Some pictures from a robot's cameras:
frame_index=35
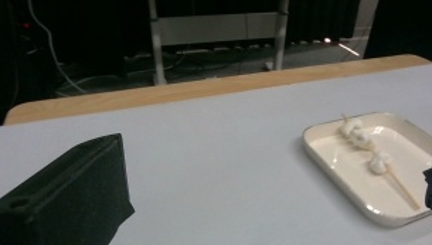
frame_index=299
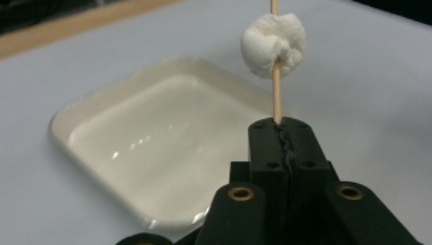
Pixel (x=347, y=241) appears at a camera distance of 5.7 cm.
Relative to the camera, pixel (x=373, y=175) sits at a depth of 22.8 cm.
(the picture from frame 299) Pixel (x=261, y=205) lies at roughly 6.6 cm from the camera.
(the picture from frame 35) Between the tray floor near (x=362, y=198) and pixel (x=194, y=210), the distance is 14.9 cm.
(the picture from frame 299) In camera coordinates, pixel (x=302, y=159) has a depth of 7.9 cm.
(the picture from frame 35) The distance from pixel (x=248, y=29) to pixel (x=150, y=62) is 66.9 cm.
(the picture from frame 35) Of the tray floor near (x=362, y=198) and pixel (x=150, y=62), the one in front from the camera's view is the tray floor near (x=362, y=198).
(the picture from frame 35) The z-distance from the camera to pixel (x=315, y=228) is 25.5 cm.
